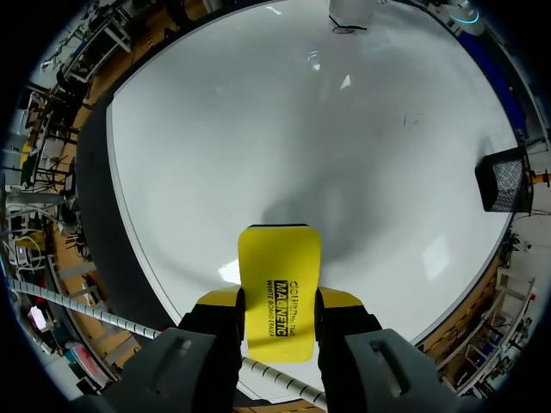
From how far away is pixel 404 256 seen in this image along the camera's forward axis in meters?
0.148

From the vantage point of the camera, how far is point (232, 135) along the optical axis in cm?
15.7

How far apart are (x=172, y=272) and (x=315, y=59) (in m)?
0.286

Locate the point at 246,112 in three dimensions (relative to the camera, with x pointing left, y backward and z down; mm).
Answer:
(32, -157, -96)

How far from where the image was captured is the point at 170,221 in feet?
0.531

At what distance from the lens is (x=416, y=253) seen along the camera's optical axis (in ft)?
0.482

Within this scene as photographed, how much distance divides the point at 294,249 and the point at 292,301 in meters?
0.031

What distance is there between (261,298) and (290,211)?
8.0 centimetres

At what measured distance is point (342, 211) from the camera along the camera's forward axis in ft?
0.499

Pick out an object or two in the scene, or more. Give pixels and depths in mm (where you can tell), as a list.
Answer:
- eraser (279, 288): 95 mm
- mesh holder (502, 179)

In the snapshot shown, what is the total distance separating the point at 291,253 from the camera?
96 mm

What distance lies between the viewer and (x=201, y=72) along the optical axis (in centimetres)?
16.0

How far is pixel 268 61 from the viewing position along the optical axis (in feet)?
0.509

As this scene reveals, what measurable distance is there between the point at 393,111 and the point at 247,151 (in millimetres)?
162

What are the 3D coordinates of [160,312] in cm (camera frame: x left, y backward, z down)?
(15.0, -16.5, 12.9)
